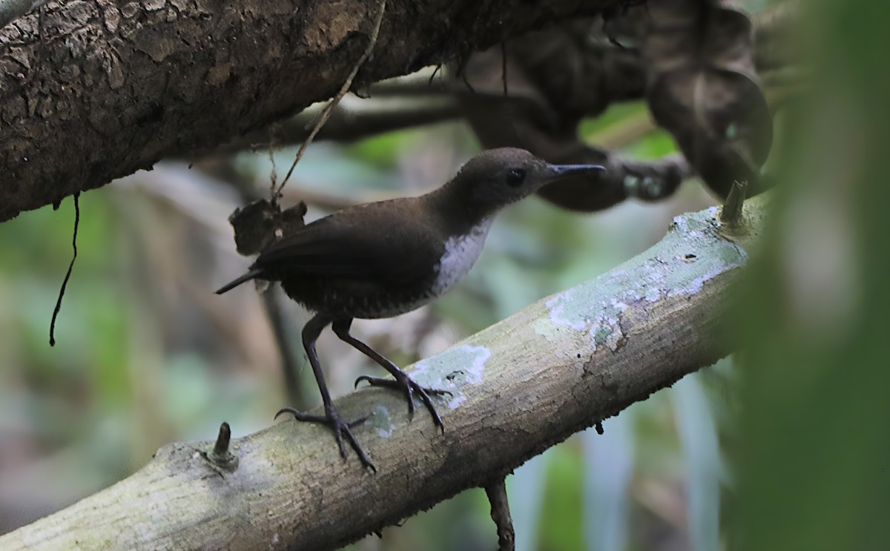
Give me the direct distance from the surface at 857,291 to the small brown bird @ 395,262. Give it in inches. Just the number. 6.8
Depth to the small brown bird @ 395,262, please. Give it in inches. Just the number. 12.6
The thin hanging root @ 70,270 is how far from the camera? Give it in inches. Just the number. 12.5
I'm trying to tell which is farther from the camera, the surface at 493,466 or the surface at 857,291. surface at 493,466
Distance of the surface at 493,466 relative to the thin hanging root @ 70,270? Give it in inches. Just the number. 4.7
